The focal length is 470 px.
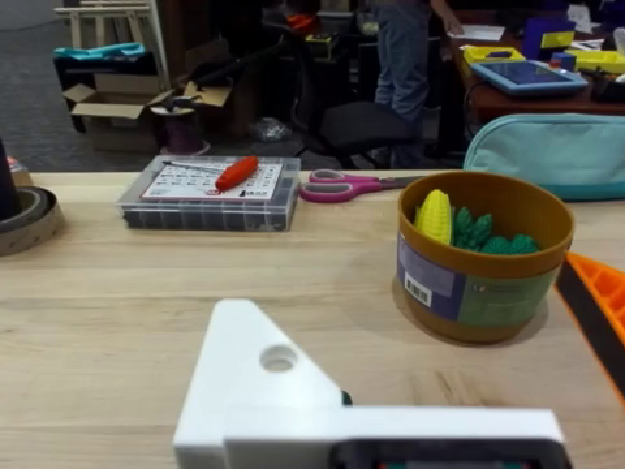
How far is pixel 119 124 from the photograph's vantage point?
331.3cm

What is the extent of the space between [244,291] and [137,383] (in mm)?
131

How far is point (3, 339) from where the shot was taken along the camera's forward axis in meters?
0.44

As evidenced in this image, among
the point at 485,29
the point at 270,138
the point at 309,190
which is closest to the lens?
the point at 309,190

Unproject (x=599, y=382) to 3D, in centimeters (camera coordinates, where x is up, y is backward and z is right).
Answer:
(-11.4, -35.2, 22.1)

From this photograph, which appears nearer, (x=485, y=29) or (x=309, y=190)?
(x=309, y=190)

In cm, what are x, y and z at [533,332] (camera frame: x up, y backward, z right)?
(-8.5, -39.8, 19.0)

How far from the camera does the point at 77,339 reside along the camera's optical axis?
43.4 centimetres

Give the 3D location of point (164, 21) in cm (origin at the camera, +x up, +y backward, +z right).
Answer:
(149.6, -341.5, -103.4)

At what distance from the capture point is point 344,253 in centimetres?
51.5

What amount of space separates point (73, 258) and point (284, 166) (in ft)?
0.90

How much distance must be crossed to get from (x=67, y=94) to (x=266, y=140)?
4.801ft

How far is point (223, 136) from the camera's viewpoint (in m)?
3.46

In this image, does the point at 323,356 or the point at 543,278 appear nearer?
the point at 543,278

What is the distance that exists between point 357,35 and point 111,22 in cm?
190.6

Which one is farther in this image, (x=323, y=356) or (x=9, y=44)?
(x=9, y=44)

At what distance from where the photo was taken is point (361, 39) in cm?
321.2

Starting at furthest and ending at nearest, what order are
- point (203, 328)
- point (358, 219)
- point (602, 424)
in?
point (358, 219)
point (203, 328)
point (602, 424)

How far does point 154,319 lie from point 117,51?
3.56 meters

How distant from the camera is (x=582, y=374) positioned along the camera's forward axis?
0.36 meters

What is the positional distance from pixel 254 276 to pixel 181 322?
0.282 ft

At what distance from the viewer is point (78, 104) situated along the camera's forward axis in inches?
130.43

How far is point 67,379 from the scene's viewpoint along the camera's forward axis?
392 millimetres
